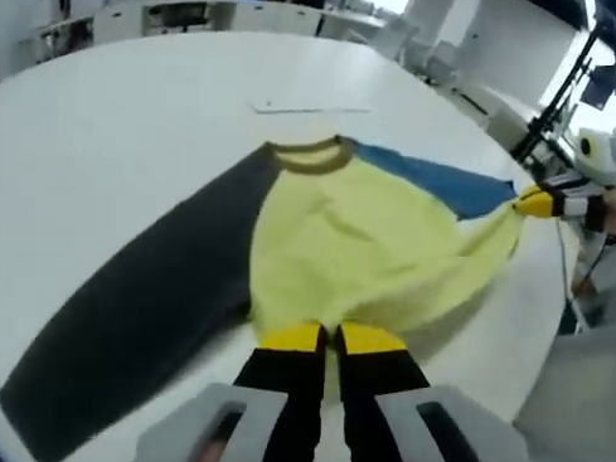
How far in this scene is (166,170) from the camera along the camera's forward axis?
0.937 feet

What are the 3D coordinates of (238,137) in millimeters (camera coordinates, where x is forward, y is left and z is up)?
(354, 100, 130)

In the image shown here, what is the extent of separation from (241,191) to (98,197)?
0.580 feet

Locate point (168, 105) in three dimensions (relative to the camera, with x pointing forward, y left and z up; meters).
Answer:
(0.367, 0.239, 0.204)

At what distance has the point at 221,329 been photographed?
20.2 centimetres

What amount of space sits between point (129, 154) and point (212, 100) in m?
0.187

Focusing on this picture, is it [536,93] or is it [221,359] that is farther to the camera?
[536,93]

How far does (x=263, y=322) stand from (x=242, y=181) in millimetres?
167

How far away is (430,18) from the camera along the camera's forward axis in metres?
2.894

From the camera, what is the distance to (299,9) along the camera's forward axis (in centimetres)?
171.6

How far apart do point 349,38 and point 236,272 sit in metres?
2.363

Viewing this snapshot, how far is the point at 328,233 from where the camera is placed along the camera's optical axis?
0.280 meters

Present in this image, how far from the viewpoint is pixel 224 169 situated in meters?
0.310

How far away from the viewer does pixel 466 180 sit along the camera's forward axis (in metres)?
0.443

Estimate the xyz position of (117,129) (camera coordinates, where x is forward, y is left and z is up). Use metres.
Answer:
(0.307, 0.293, 0.145)

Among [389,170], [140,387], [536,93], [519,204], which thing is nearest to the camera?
[140,387]

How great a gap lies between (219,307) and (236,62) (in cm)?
57.5

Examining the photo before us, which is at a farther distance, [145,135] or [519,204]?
[145,135]

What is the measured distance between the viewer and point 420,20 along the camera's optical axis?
10.090ft

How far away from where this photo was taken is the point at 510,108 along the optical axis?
4.942 feet

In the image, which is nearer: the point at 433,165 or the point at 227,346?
the point at 227,346

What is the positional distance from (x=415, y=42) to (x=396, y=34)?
951 mm

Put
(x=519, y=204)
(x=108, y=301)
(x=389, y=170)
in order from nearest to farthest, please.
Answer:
1. (x=108, y=301)
2. (x=519, y=204)
3. (x=389, y=170)
